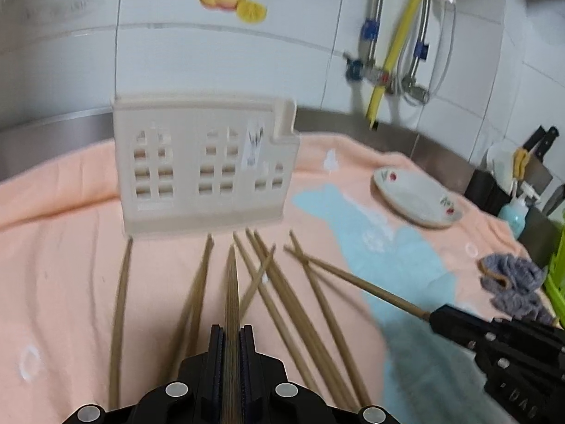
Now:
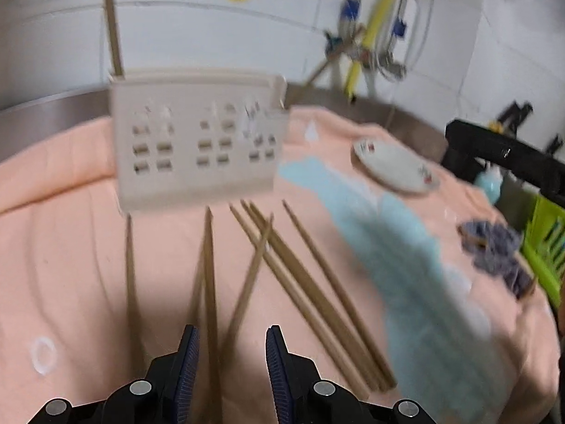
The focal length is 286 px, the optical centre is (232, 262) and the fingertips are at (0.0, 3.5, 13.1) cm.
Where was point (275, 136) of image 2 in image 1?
[283, 164]
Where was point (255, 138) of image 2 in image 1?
[260, 165]
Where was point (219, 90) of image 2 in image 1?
[221, 115]
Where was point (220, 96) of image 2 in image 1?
[223, 121]
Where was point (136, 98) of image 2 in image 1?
[137, 121]
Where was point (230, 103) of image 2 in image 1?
[233, 128]
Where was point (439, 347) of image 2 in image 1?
[441, 396]
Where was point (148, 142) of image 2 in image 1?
[150, 165]
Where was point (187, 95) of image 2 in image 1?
[187, 120]
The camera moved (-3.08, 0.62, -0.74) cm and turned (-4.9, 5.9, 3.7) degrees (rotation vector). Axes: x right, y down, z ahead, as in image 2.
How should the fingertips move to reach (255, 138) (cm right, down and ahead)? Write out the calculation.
In image 1: (260, 165)
Lens distortion: small
Without the rotation = (260, 165) rotated by (4.9, -5.9, -3.7) degrees = (224, 137)
Shift in x = 224 − 255 = -31 px
Pixels from centre = 224 − 232 = -8 px
Depth = (focal length × move right − pixels from centre × move ahead) ÷ shift = (286 × (-3.08) − (-8) × (-0.74)) ÷ (-31) = (-880.88 − 5.92) ÷ (-31) = -886.8 ÷ (-31) = 28.6 cm
Right of the camera ≈ 2.5 cm
Down from the camera ≈ -13.3 cm
From the fingertips = (right, down, depth) − fingertips = (2.5, -13.3, 28.6) − (0.0, 3.5, 13.1) = (2.5, -16.8, 15.5) cm
Between the fingers? no
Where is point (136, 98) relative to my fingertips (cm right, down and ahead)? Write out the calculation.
In image 1: (137, 121)
Lens distortion: large, but it has little effect on this depth
Without the rotation = (137, 121) rotated by (4.9, -5.9, -3.7) degrees = (87, 90)
Shift in x = 87 − 136 = -49 px
Pixels from centre = 87 − 232 = -145 px
Depth = (focal length × move right − pixels from centre × move ahead) ÷ shift = (286 × (-3.08) − (-145) × (-0.74)) ÷ (-49) = (-880.88 − 107.3) ÷ (-49) = -988.18 ÷ (-49) = 20.2 cm
Right of the camera ≈ -8.1 cm
Down from the camera ≈ -13.8 cm
From the fingertips = (right, down, depth) − fingertips = (-8.1, -13.8, 20.2) − (0.0, 3.5, 13.1) = (-8.1, -17.3, 7.1) cm
Between the fingers? no
